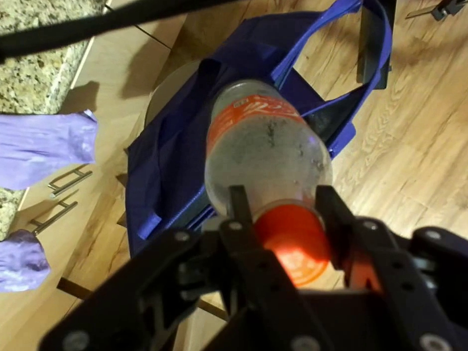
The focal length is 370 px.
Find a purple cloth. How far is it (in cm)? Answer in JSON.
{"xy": [17, 147], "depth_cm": 51.2}
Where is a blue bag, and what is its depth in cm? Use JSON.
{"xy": [185, 120], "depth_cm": 61.8}
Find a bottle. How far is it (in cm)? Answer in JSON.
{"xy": [267, 152], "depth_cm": 17.9}
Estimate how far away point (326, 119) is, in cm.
42.8
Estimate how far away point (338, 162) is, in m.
1.41
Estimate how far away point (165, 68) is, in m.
1.32
